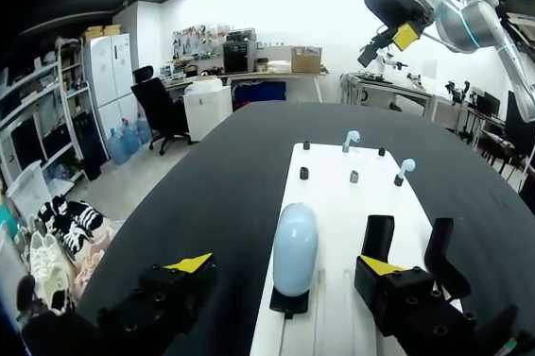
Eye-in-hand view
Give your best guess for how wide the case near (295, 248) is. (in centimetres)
about 2.3 centimetres
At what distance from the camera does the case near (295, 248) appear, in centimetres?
about 9.6 centimetres
